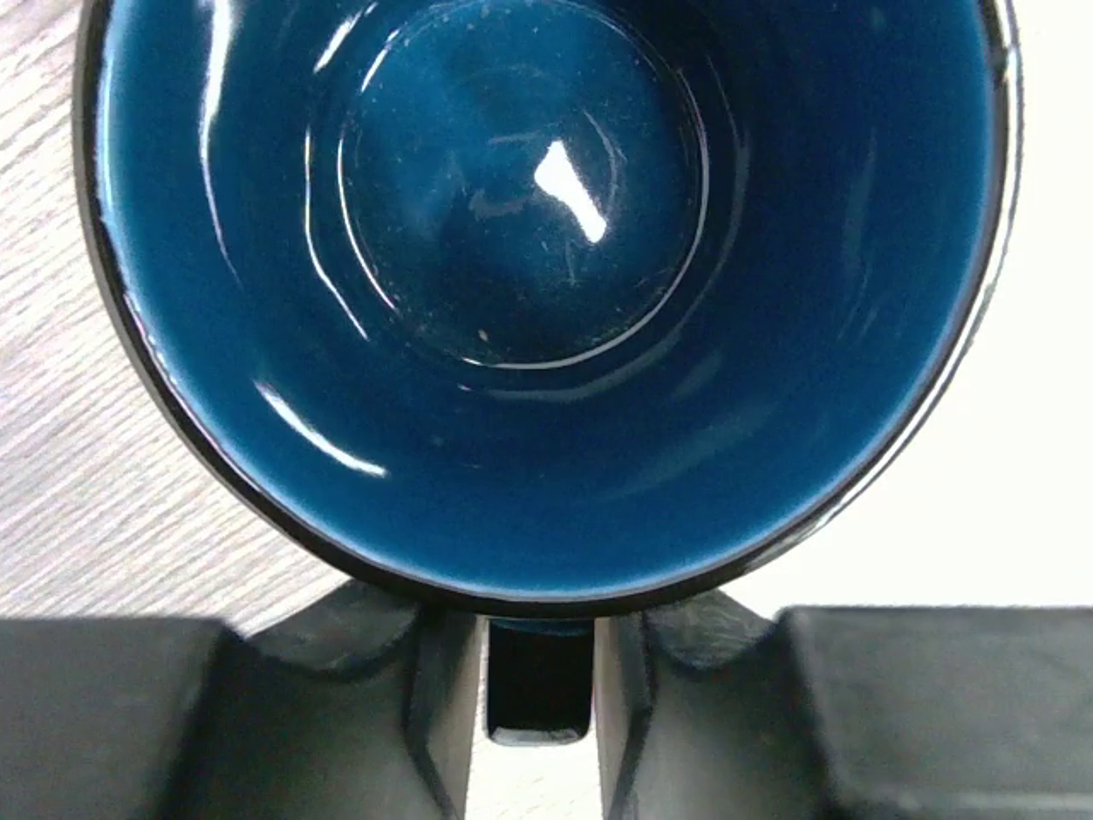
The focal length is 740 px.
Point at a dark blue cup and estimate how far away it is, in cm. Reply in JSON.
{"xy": [549, 255], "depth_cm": 14.9}
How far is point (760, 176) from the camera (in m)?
0.123
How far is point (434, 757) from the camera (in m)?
0.085
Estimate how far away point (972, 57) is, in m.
0.069
